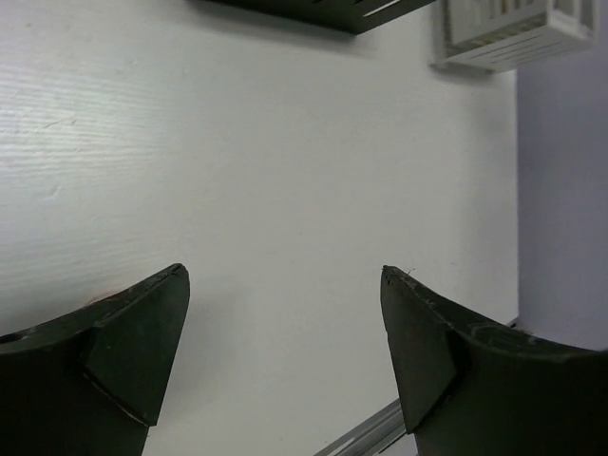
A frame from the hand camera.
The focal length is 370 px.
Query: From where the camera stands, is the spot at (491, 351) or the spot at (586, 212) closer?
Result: The spot at (491, 351) is closer.
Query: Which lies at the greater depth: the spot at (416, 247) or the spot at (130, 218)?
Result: The spot at (416, 247) lies farther out.
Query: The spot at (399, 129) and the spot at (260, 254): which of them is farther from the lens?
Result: The spot at (399, 129), I'd say.
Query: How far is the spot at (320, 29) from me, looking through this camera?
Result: I'd estimate 34.6 cm.
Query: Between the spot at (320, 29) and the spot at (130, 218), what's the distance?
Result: Approximately 24.4 cm.
